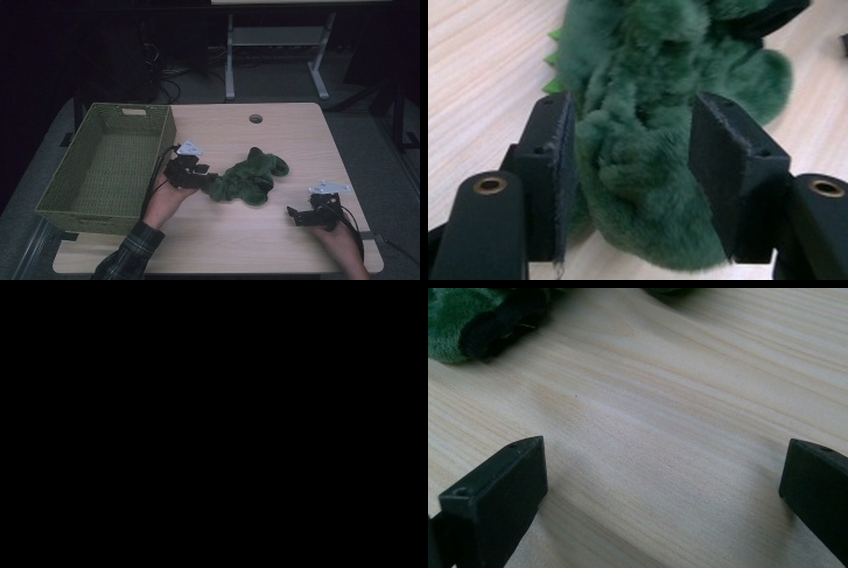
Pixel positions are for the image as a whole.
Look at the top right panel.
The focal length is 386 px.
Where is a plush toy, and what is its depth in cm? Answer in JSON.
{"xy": [677, 20], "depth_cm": 18.7}
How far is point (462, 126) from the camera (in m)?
0.213
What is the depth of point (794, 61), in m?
0.269
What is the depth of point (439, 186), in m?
0.195
